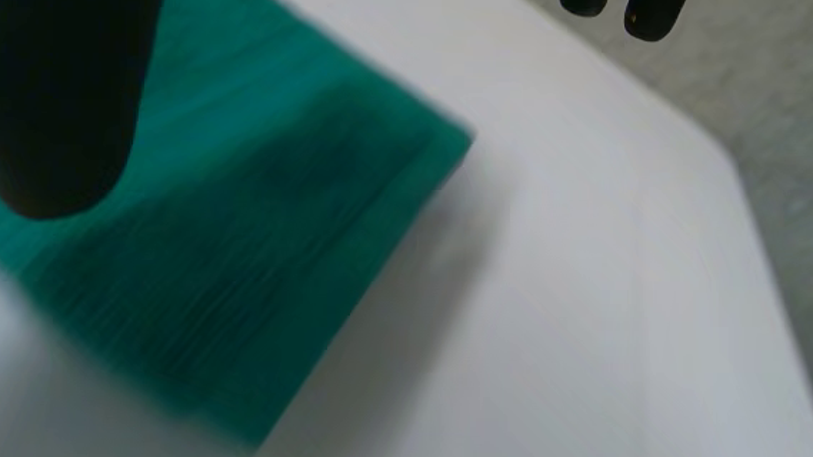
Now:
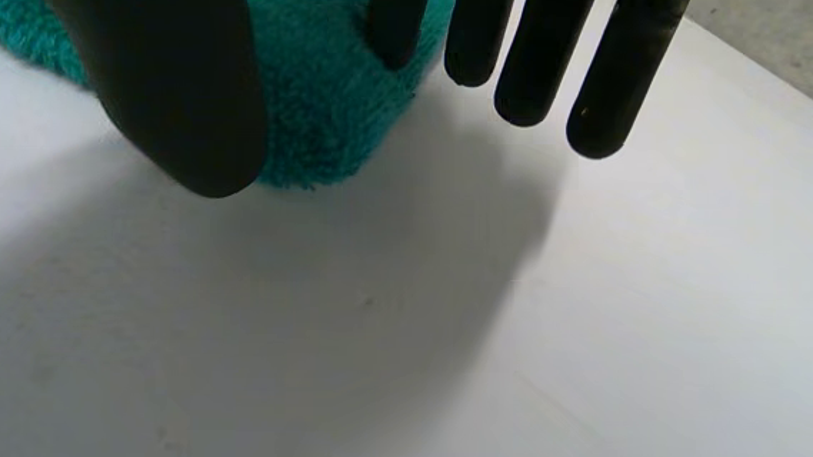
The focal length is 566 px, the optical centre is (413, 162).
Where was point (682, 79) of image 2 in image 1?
[465, 57]
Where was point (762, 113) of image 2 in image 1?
[550, 90]
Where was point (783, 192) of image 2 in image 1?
[513, 163]
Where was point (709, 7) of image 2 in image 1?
out of view
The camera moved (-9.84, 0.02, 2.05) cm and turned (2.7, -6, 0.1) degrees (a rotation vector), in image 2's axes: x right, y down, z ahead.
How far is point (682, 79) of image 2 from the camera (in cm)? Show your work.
Match in image 1: (465, 57)
Lens distortion: small
Corrected for the turn = (465, 57) rotated by (-2.7, 6, -0.1) degrees = (525, 83)
Shift in x = 525 − 682 = -157 px
Pixels from centre = 525 − 413 = 112 px
Depth = (focal length × move right − pixels from centre × move ahead) ÷ shift = (566 × (-9.84) − 112 × 2.05) ÷ (-157) = (-5569.44 − 229.6) ÷ (-157) = -5799.04 ÷ (-157) = 36.9 cm
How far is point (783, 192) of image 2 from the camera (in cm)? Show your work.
Match in image 1: (513, 163)
Lens distortion: small
Corrected for the turn = (513, 163) rotated by (-2.7, 6, -0.1) degrees = (576, 190)
Shift in x = 576 − 783 = -207 px
Pixels from centre = 576 − 413 = 163 px
Depth = (focal length × move right − pixels from centre × move ahead) ÷ shift = (566 × (-9.84) − 163 × 2.05) ÷ (-207) = (-5569.44 − 334.15) ÷ (-207) = -5903.59 ÷ (-207) = 28.5 cm
